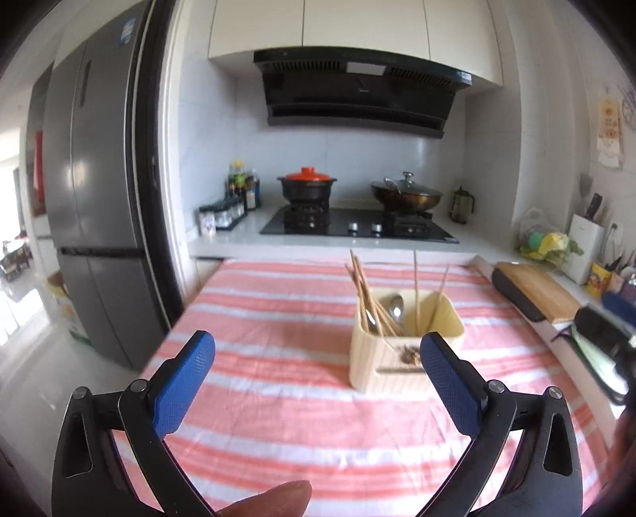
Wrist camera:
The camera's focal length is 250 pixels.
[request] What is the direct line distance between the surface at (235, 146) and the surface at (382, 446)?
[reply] 131.7 cm
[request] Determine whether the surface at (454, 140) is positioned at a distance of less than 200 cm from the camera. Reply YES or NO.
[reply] YES
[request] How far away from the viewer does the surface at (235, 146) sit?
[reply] 112.4 cm
